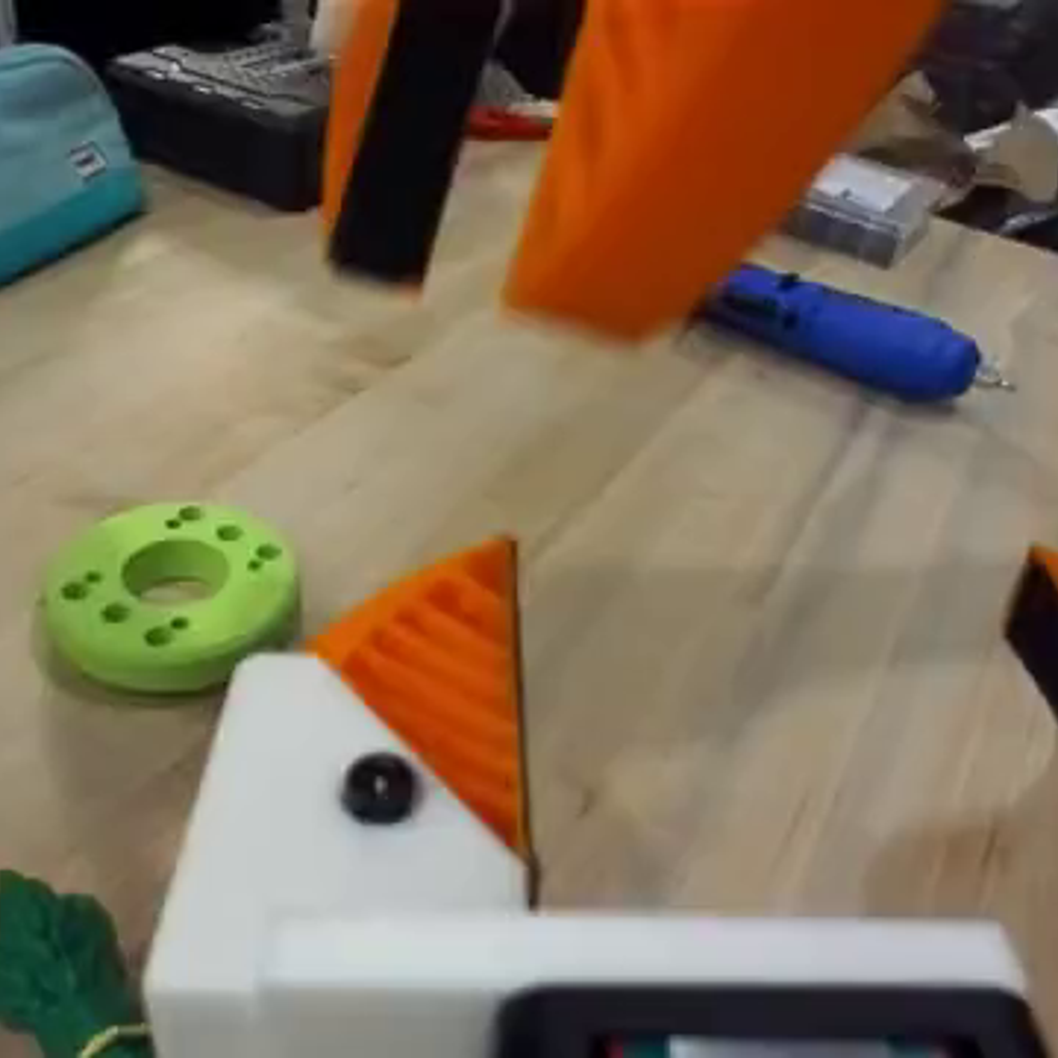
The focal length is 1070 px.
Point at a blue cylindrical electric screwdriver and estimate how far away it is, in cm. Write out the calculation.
Pixel: (877, 342)
Edge pixels: (847, 374), (871, 301)
Size in the image = √((871 − 847)² + (374 − 301)²) = 77 px
True size ≈ 4.2 cm
Depth = focal length × true size / size in the image = 1070 × 4.2 / 77 = 58.4 cm
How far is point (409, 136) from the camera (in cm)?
18.9
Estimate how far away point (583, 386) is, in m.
0.580
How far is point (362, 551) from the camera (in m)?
0.444
